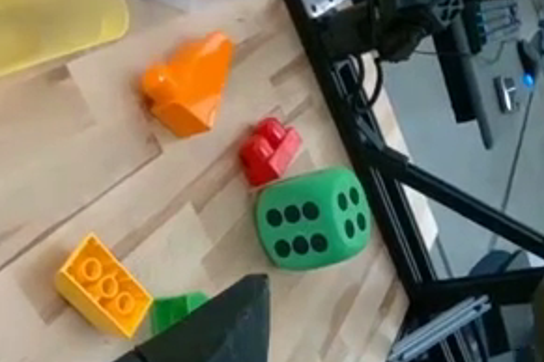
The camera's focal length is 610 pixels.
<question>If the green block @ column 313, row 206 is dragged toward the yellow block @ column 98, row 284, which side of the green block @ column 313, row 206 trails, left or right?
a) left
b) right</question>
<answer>b) right</answer>
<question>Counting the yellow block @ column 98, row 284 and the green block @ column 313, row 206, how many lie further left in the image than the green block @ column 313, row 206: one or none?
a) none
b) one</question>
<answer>b) one</answer>
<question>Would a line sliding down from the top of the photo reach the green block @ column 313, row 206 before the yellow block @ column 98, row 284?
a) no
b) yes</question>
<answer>b) yes</answer>
